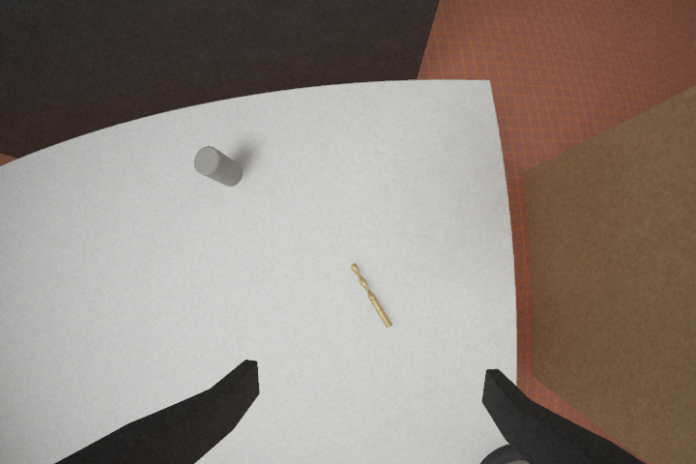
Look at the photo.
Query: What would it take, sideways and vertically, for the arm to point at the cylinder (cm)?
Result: left: 14.6 cm, then up: 12.1 cm
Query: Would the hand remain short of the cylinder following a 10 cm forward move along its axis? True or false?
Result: true
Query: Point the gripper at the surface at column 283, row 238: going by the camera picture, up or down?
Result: up
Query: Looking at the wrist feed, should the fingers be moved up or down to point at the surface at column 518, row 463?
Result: down
